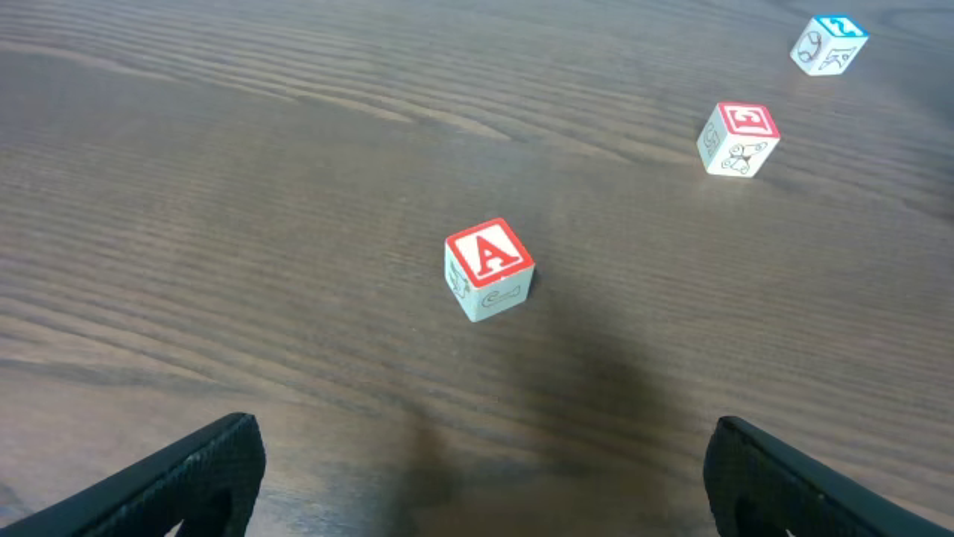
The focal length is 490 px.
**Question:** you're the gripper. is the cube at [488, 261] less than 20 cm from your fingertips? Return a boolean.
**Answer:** True

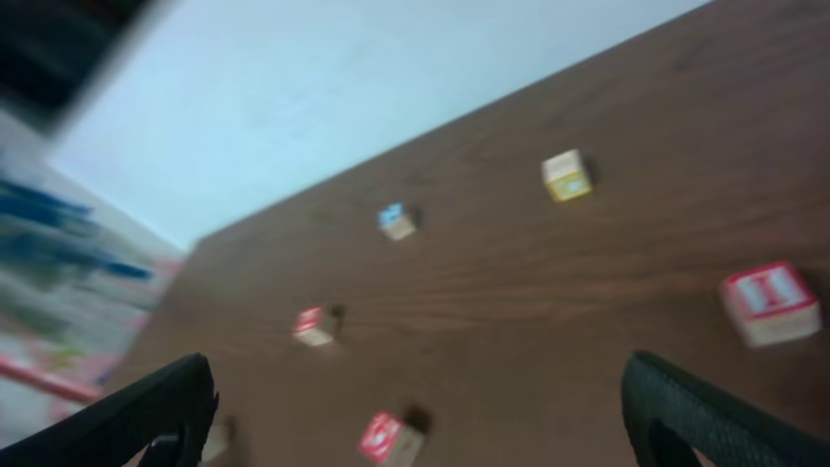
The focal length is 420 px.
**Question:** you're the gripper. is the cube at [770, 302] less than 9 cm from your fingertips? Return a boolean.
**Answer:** False

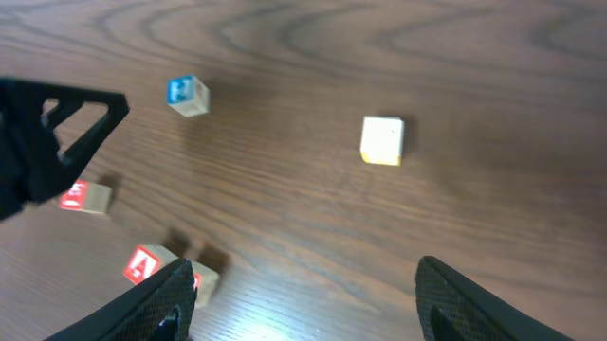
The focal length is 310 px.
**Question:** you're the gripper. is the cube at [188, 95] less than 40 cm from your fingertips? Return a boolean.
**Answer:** True

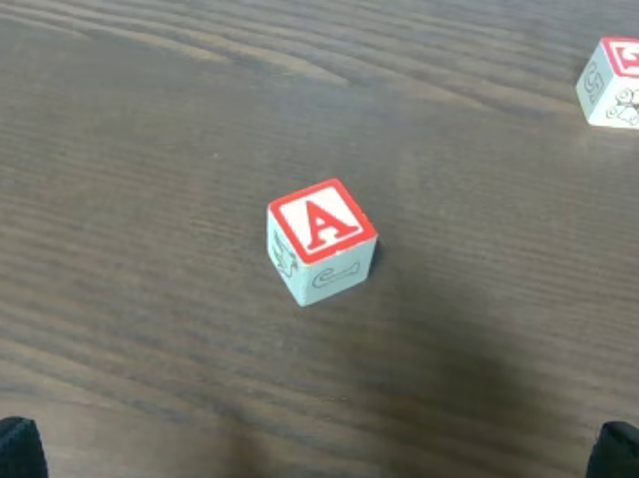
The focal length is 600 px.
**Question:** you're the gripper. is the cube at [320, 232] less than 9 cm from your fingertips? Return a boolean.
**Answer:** False

